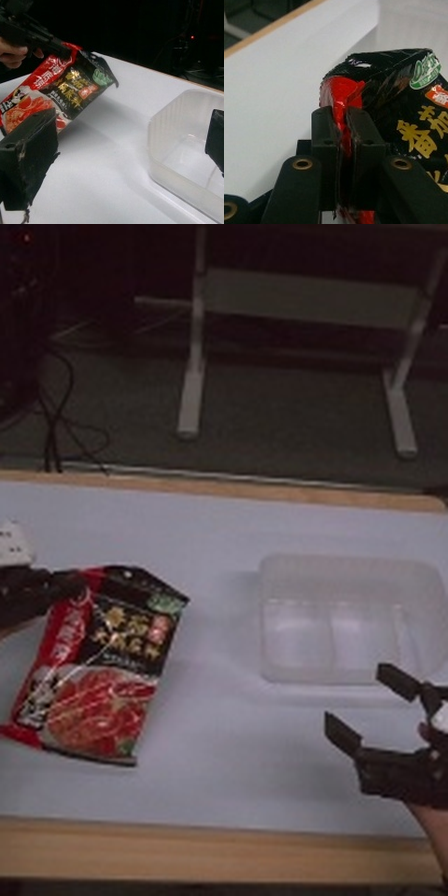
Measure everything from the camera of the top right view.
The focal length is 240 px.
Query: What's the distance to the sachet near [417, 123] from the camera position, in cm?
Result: Looks like 13.8 cm.
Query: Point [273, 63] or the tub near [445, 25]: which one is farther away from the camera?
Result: The more distant is point [273, 63].
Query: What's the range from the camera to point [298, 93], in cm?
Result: I'd estimate 31.3 cm.
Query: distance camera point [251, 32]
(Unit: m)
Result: 1.707 m, roughly.
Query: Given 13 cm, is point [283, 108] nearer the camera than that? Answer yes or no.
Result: no
